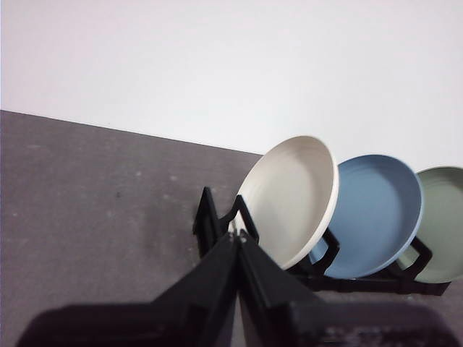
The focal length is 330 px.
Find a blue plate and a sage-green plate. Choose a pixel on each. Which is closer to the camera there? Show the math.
Blue plate: pixel (377, 213), depth ~ 47.8 cm
Sage-green plate: pixel (445, 221), depth ~ 54.1 cm
Compare the depths: 47.8 < 54.1
Answer: blue plate
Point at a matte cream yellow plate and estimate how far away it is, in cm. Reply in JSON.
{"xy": [293, 195], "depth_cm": 46.5}
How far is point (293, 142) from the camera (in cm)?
48.0
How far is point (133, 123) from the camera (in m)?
0.77
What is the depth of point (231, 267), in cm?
10.5
